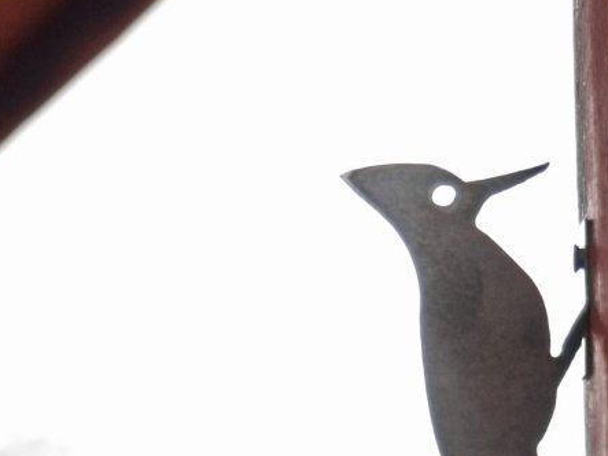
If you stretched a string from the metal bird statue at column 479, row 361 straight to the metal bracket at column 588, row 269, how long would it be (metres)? ~0.062 m
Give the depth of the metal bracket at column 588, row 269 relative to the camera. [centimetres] ~109.3 cm
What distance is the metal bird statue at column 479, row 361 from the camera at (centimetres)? ~112.0 cm
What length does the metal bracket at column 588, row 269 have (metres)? ~0.064 m
